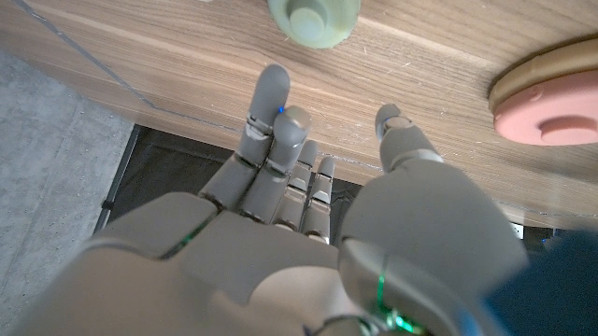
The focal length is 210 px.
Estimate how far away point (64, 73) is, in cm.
41.8
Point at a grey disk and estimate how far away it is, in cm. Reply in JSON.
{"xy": [313, 17], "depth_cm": 13.4}
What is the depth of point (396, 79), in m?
0.209
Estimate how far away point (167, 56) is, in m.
0.272
